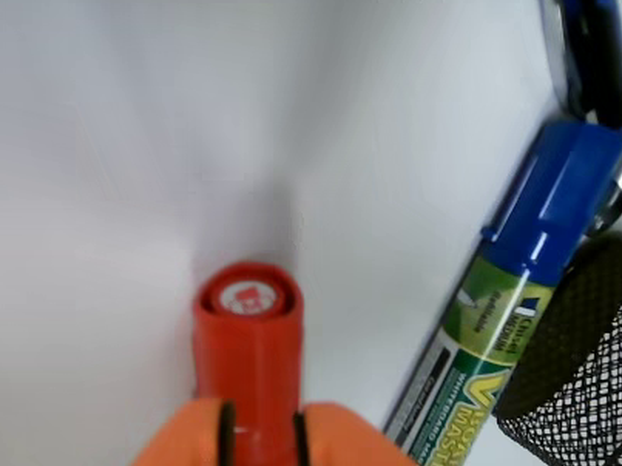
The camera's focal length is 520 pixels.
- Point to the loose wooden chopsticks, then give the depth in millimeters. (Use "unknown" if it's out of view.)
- unknown
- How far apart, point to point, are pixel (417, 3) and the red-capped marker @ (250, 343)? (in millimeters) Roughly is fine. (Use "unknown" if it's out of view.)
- 59 mm or so.
